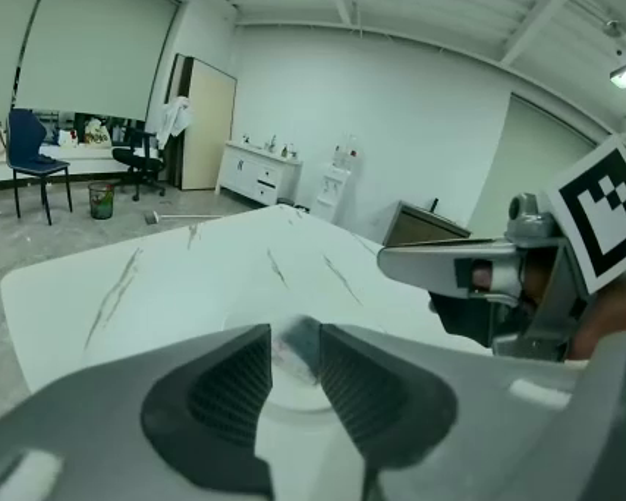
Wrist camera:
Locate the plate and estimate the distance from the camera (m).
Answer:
292,396, 0.19 m
